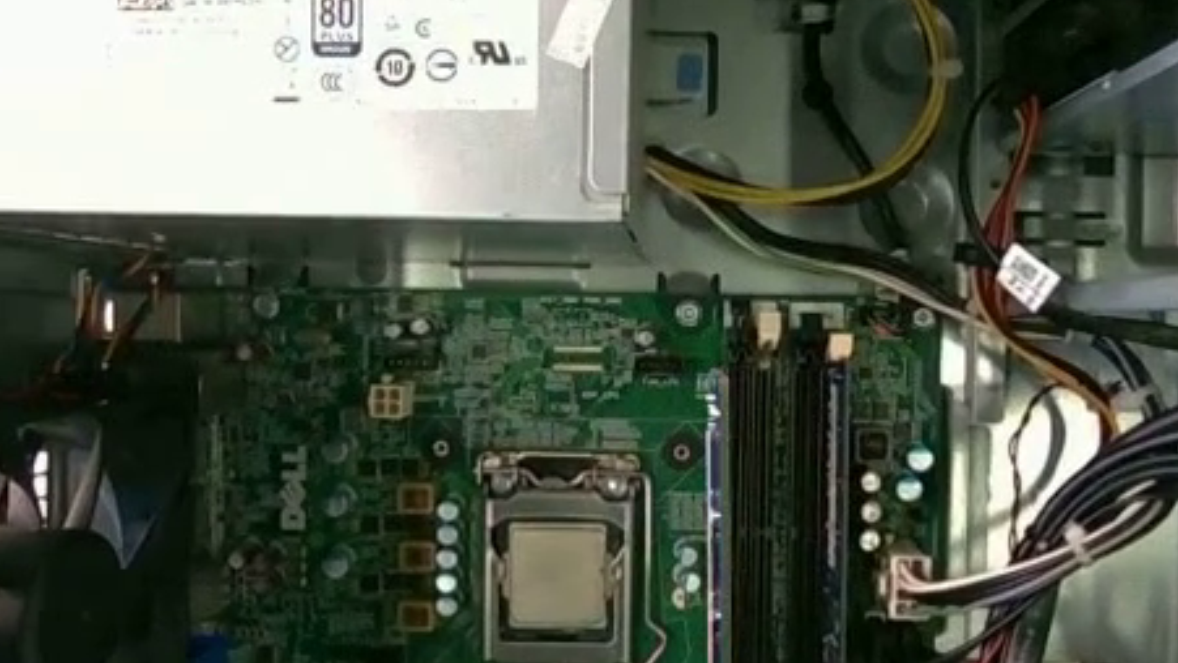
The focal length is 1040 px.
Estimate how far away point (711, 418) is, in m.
0.322
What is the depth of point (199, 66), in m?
0.181
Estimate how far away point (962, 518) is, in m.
0.328
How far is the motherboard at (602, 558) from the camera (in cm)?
32.1
